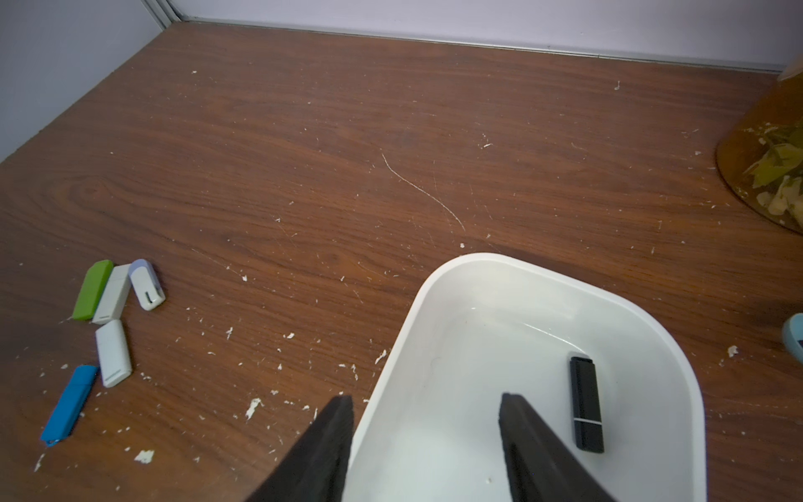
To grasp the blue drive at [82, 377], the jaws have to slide left.
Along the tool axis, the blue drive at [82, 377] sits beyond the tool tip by 4.3 inches.
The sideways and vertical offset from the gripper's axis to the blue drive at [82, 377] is 11.5 inches to the left and 4.4 inches down.
